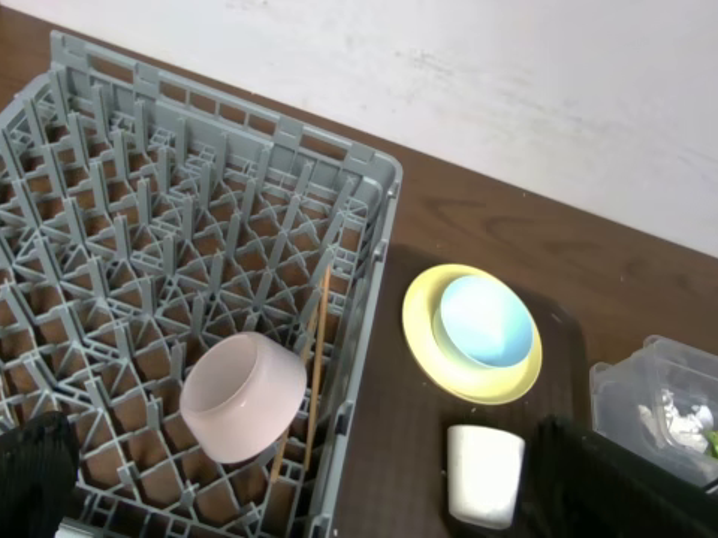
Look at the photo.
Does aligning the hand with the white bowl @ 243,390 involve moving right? No.
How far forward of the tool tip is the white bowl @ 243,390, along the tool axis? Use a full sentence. The fingertips would draw level with the white bowl @ 243,390 after a forward move of 24.1 cm.
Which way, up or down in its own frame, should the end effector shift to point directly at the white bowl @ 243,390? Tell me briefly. Shift down.
